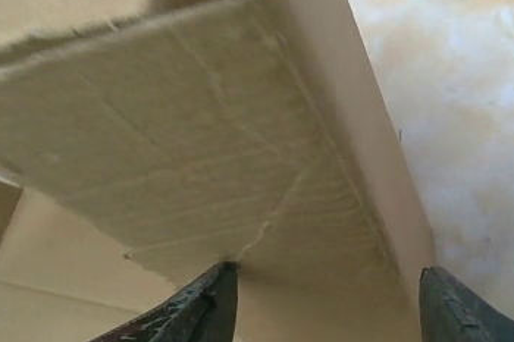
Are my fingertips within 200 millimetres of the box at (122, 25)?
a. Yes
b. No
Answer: a
